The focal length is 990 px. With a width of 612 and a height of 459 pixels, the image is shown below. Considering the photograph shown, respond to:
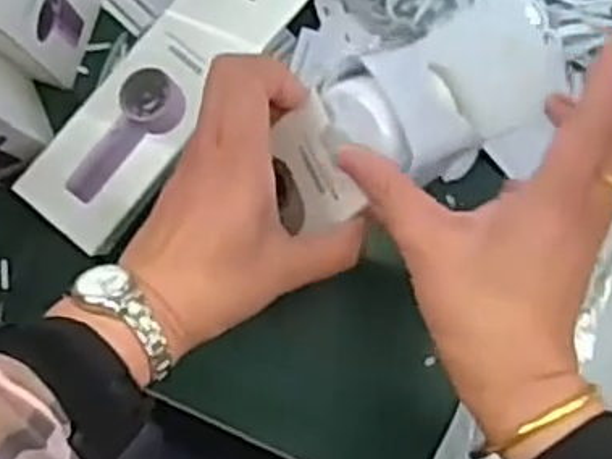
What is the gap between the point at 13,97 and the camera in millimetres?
624

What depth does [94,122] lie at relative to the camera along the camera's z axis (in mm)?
626

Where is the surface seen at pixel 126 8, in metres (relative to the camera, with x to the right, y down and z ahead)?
(-0.129, -0.158, 0.698)

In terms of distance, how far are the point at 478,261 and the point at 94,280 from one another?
0.17m

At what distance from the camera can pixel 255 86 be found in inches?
18.35

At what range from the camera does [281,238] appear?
19.00 inches

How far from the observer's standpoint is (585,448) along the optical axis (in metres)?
0.43

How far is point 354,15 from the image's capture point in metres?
0.68

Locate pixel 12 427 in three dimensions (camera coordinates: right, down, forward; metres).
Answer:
(-0.116, 0.077, 0.384)

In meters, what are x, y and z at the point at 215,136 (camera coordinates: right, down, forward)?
(-0.044, -0.044, 0.467)

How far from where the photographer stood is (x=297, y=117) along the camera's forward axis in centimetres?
52.6

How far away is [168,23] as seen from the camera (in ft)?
2.06

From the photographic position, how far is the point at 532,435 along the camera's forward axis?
0.42 metres
